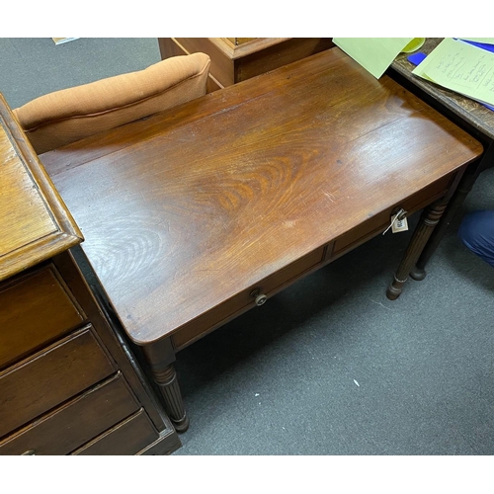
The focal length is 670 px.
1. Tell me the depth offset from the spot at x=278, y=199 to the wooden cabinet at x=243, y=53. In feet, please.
1.1
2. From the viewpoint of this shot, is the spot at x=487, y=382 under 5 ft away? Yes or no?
No
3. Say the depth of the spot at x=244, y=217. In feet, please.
5.9
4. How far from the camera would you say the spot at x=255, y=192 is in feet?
6.0
